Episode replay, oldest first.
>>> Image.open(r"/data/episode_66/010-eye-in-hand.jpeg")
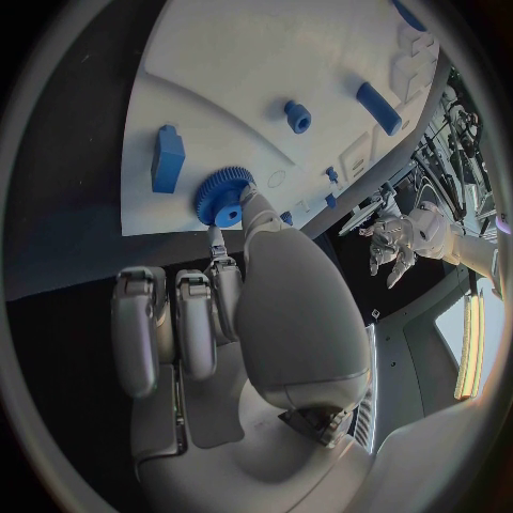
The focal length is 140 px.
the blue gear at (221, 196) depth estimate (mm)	113
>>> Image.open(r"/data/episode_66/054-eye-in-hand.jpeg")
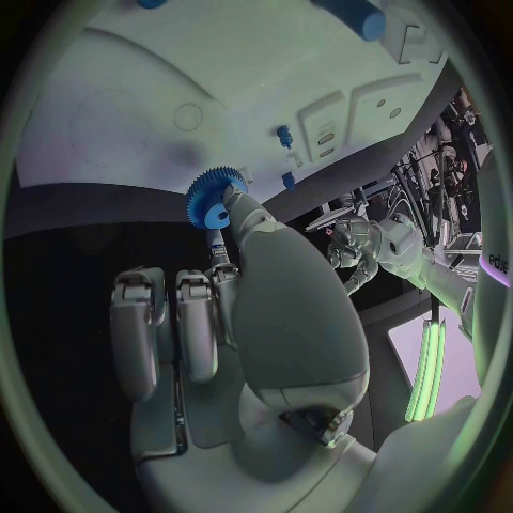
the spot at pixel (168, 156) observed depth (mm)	110
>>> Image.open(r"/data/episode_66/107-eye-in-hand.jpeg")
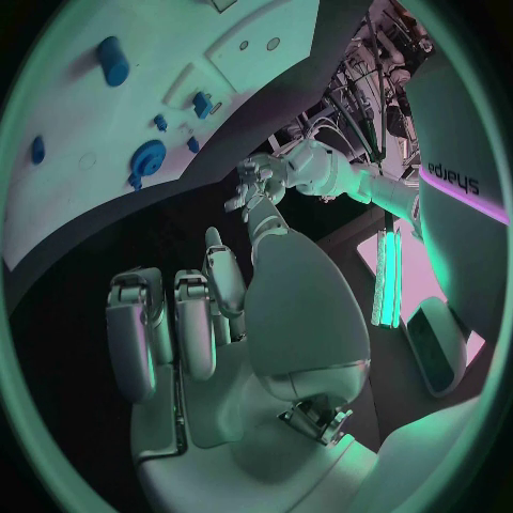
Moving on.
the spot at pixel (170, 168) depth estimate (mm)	263
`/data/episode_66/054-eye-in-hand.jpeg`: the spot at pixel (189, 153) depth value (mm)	119
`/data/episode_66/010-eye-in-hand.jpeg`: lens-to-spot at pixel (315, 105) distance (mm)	74
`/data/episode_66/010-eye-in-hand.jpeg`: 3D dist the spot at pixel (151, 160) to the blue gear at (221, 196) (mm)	59
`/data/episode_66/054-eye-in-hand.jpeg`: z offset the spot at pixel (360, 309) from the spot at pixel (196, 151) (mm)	2163
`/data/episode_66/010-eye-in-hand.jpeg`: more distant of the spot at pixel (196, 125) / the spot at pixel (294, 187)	spot at pixel (294, 187)
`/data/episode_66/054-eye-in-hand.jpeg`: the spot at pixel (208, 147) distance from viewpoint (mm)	123
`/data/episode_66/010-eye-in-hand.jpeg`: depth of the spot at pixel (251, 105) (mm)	61
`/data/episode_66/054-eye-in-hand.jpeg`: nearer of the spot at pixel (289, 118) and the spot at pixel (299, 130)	spot at pixel (289, 118)
